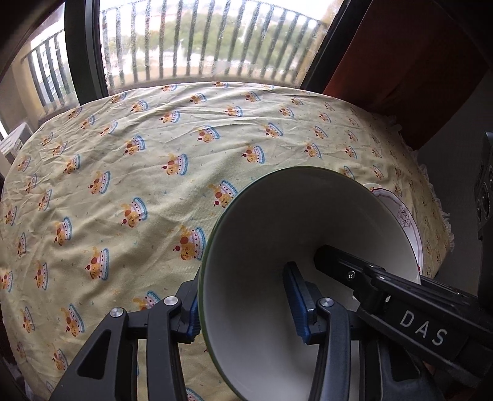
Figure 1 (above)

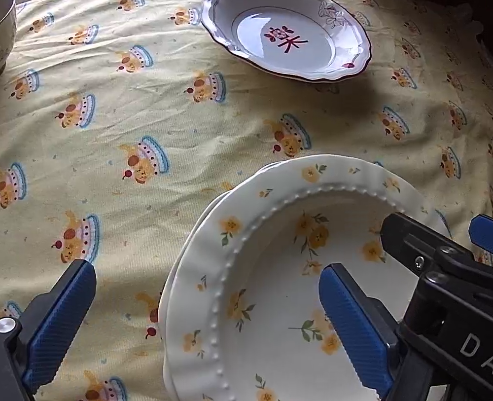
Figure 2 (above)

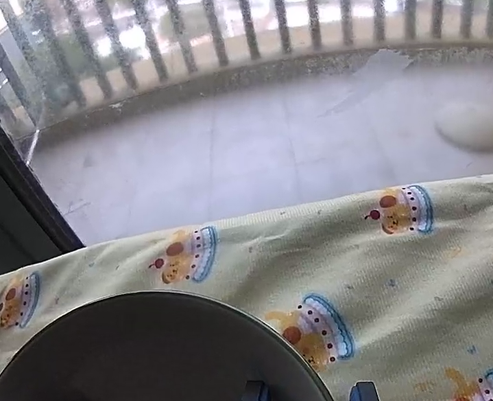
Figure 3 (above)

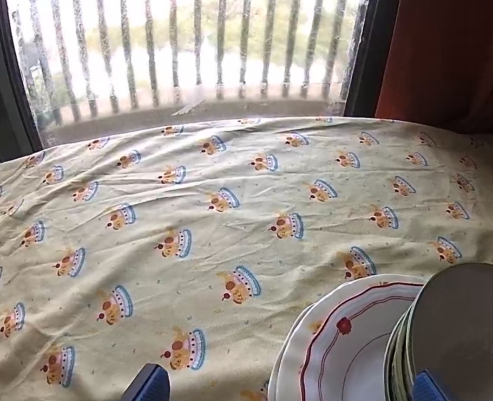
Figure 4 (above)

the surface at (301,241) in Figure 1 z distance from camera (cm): 12.6
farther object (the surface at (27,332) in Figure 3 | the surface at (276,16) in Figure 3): surface at (276,16) in Figure 3
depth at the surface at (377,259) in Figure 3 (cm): 19.6
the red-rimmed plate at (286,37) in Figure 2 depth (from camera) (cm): 29.0
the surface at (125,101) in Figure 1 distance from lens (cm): 27.2
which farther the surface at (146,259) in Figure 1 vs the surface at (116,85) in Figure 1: surface at (116,85) in Figure 1
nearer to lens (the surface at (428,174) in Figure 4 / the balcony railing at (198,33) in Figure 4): surface at (428,174) in Figure 4
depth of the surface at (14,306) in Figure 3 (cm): 23.1
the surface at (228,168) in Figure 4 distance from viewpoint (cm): 42.1
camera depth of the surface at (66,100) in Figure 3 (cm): 40.4
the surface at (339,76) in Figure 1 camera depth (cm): 43.0
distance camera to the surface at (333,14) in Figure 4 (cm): 59.8
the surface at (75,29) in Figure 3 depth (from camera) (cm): 35.5
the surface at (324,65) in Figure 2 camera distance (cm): 27.7
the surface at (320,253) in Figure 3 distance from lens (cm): 20.6
